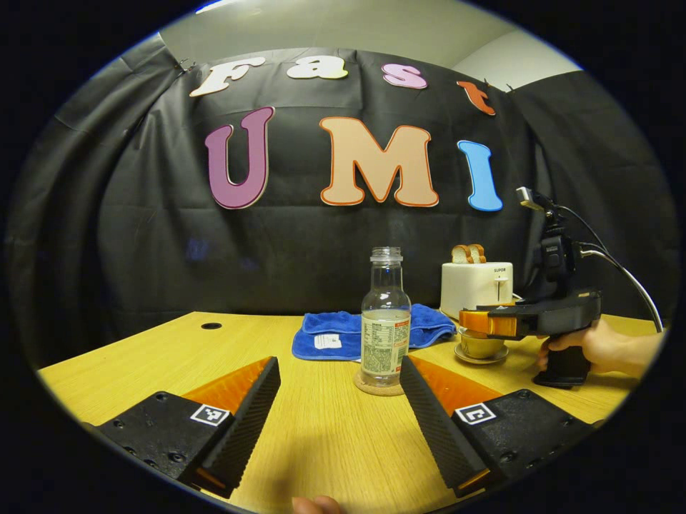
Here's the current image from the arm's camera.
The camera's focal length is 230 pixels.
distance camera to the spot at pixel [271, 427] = 16.8cm.
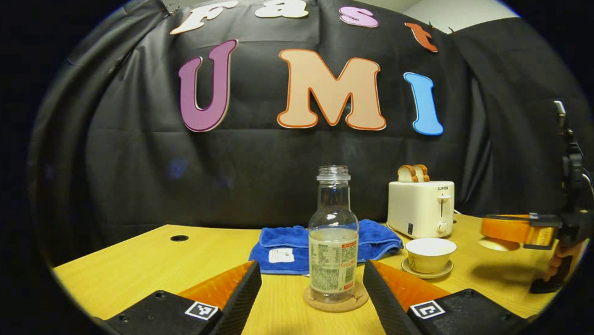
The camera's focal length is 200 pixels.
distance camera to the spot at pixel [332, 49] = 54.8cm.
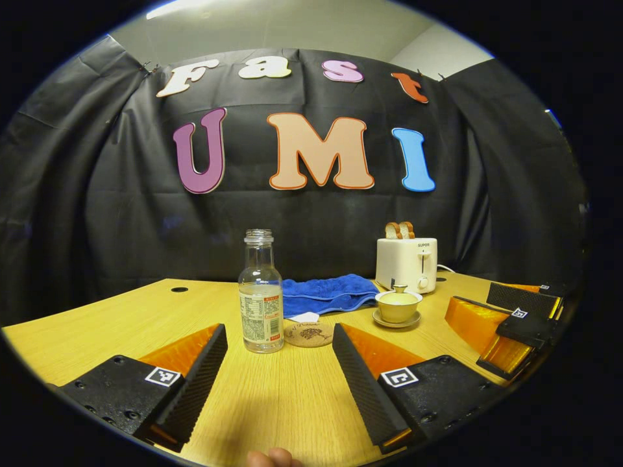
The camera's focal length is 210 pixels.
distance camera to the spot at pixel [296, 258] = 65.3cm.
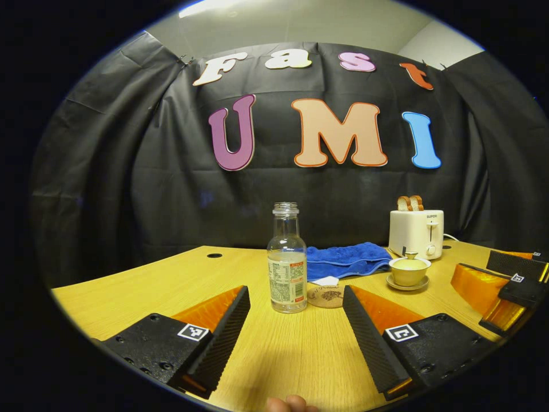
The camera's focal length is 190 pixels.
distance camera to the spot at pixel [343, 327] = 19.6cm.
